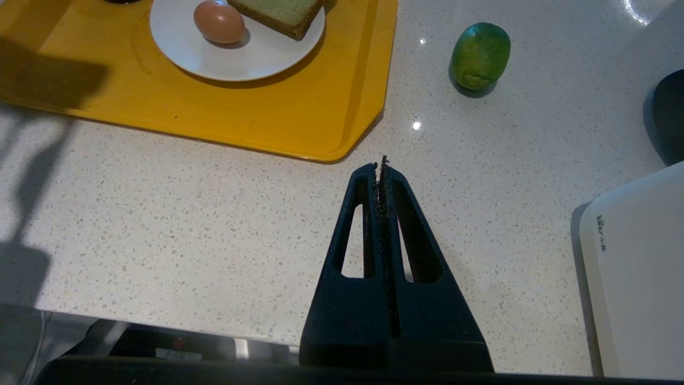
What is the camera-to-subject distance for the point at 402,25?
38.4 cm

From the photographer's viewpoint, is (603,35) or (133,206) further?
(603,35)

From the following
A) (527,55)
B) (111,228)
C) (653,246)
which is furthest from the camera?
(527,55)

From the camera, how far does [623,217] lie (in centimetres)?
25.5

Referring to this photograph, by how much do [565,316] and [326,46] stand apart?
34.1cm

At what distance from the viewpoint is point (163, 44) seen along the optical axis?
1.178 feet

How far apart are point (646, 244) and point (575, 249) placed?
0.061 m

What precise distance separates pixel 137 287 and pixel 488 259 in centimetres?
29.0

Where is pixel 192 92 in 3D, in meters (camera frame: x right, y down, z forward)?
(-0.154, -0.104, 0.350)

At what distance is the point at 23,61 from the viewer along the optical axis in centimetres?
35.7

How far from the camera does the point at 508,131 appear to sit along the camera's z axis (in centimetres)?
33.6

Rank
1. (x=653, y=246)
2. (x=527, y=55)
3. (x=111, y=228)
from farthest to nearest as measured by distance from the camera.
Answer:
(x=527, y=55), (x=111, y=228), (x=653, y=246)

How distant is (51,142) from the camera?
32.2 cm

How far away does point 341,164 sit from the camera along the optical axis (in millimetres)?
323

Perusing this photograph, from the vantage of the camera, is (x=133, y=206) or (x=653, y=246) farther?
(x=133, y=206)

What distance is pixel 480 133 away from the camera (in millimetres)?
335

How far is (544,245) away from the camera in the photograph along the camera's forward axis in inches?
11.66

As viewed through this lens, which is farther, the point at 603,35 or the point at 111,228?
the point at 603,35

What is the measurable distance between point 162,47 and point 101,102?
0.082 meters

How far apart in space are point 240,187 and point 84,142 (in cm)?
15.9

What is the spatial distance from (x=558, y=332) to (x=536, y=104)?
0.713ft

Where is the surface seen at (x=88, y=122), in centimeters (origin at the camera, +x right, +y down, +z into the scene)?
(-24.8, -7.0, 33.2)

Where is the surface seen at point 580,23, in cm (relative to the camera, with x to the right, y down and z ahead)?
(27.2, -19.6, 38.8)
